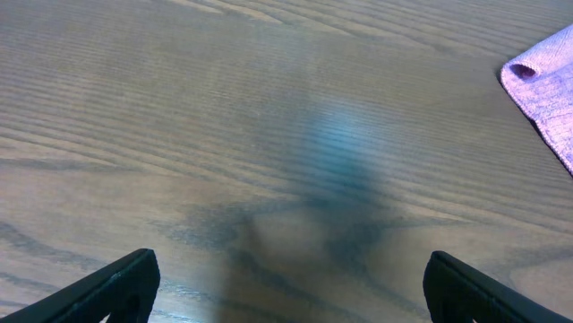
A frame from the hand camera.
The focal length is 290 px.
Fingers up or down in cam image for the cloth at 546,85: Up
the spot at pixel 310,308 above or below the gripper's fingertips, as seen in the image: Below
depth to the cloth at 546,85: 11.2 inches
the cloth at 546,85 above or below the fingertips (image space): Above
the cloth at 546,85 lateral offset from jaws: 10.0 inches to the right
